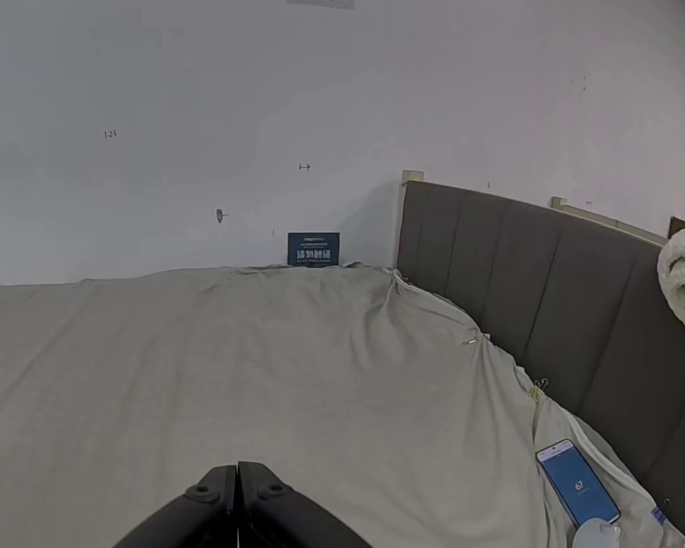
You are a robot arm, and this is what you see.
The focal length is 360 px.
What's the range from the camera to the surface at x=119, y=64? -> 83.9 cm
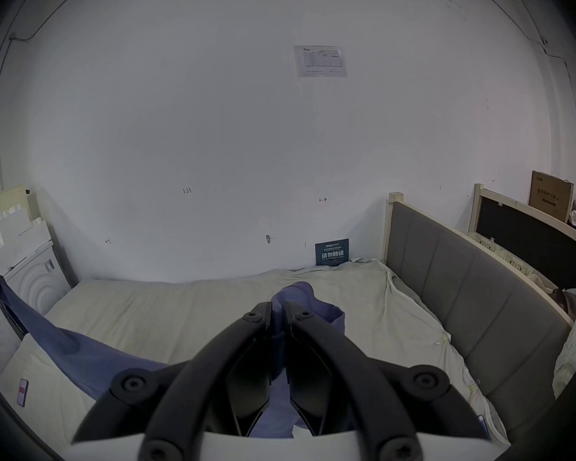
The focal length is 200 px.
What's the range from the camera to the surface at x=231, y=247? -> 91.4 cm
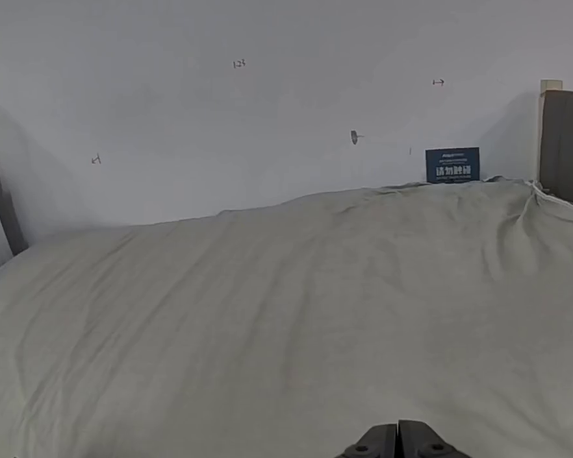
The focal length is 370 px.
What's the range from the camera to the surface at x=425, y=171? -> 111.6 cm
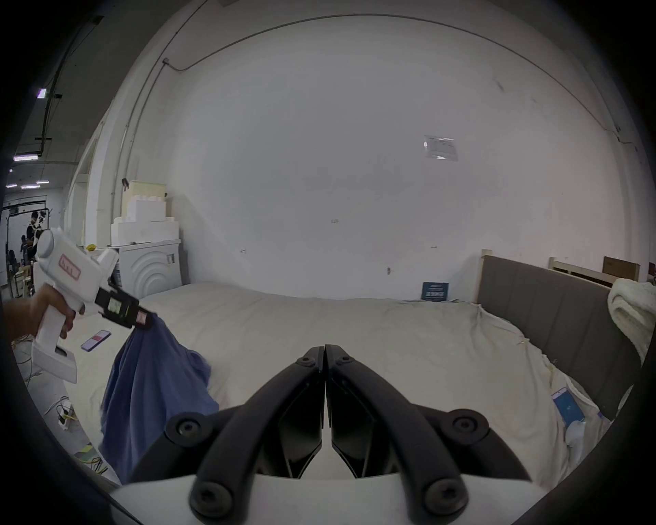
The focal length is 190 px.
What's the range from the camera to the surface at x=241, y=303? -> 97.0 cm
